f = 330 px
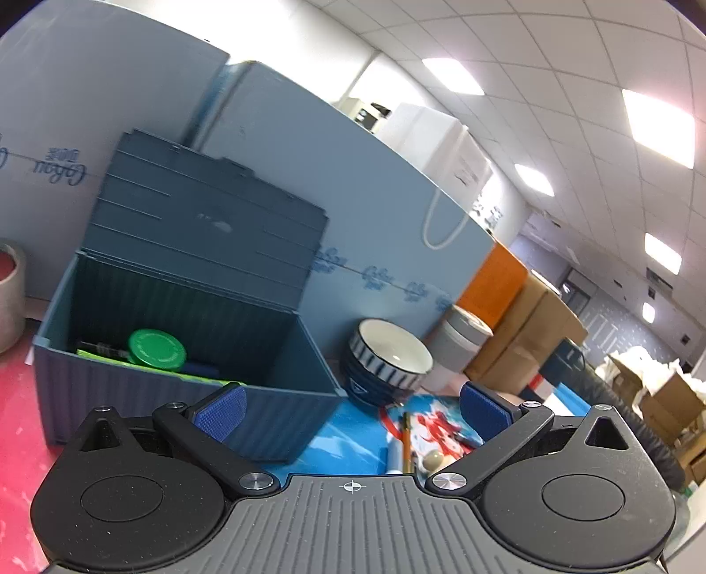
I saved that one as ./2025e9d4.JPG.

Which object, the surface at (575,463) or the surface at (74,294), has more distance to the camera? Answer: The surface at (74,294)
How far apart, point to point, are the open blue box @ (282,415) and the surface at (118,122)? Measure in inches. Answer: 10.4 inches
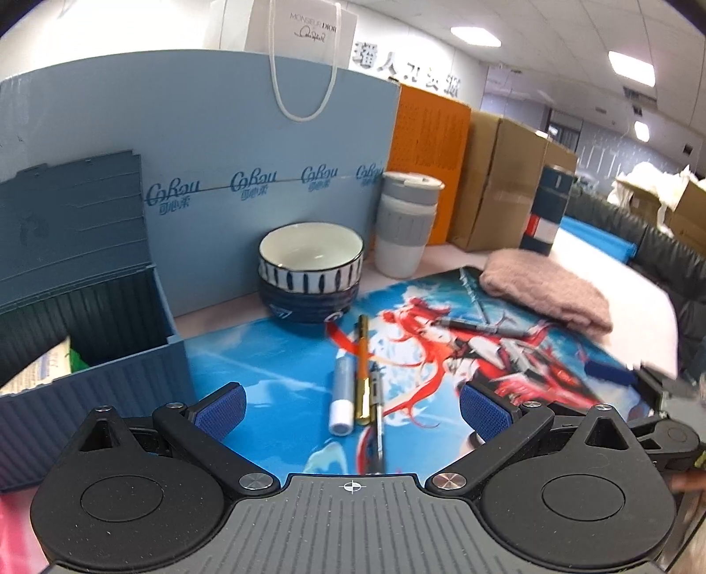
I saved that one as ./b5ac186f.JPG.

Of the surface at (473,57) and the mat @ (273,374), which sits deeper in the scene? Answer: The surface at (473,57)
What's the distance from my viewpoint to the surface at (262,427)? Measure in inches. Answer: 9.3 inches
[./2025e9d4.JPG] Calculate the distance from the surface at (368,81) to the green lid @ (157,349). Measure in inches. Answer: 167.4 inches
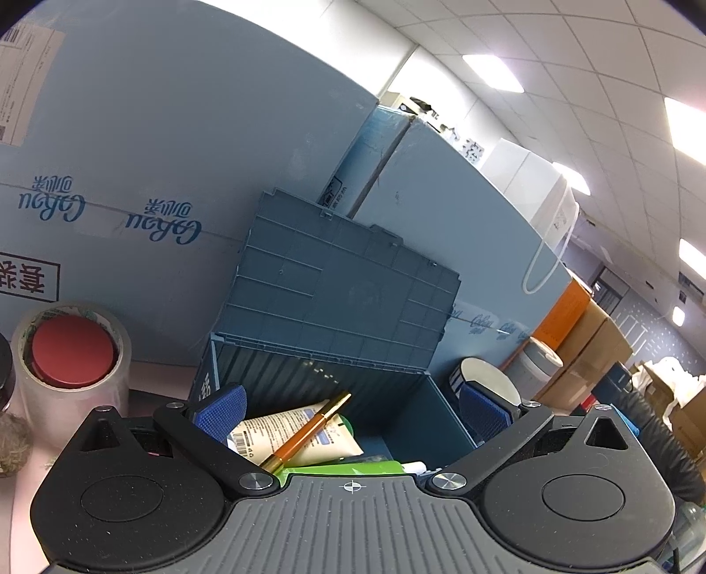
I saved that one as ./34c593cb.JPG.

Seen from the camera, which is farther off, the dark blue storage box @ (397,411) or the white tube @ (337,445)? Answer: The dark blue storage box
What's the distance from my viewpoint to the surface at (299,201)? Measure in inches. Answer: 7.8 inches
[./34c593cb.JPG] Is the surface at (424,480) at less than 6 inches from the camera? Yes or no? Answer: Yes
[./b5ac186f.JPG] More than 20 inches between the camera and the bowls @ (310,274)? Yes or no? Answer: No
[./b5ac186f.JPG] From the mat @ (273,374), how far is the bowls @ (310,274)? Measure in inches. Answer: 3.8 inches
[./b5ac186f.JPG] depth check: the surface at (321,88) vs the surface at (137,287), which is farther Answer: The surface at (321,88)
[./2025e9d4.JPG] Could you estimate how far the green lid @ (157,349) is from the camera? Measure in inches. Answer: 8.6 inches
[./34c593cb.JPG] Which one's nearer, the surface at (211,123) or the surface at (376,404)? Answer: The surface at (211,123)
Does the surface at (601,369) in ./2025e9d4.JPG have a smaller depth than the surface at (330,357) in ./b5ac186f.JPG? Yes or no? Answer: No
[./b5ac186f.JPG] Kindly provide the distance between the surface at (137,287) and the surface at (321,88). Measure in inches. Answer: 10.7 inches
